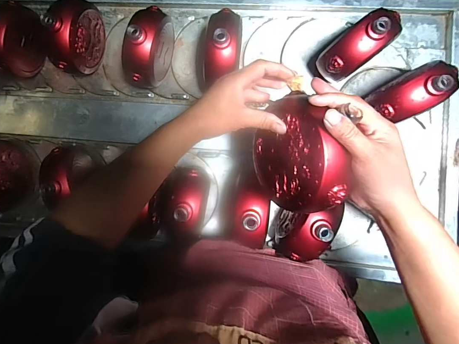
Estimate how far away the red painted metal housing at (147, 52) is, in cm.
54.1
